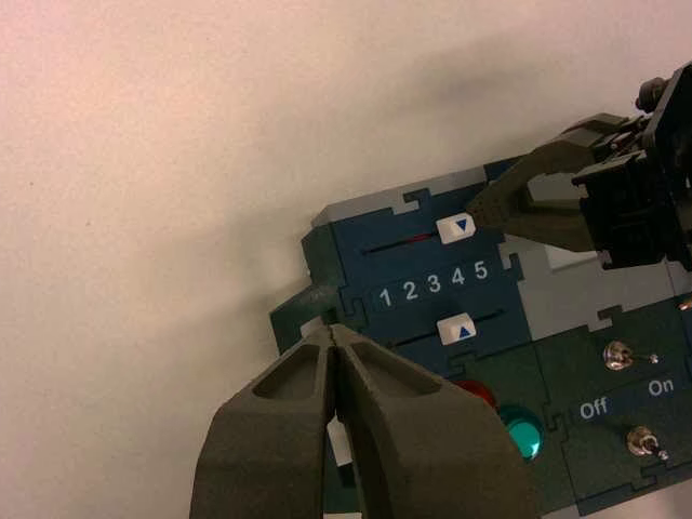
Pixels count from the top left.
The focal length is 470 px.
Please tell me the depth of the top slider seen at (456,227) as seen from the camera. Reply in plain English.
Answer: The top slider seen at (456,227) sits about 10.9 in away.
Please tell me the depth of pixel (316,497) as seen from the camera. Reply in plain English.
Answer: Pixel (316,497) sits about 2.7 in away.
Please tell me the depth of pixel (612,262) as seen from the camera. Reply in plain English.
Answer: Pixel (612,262) sits about 6.8 in away.
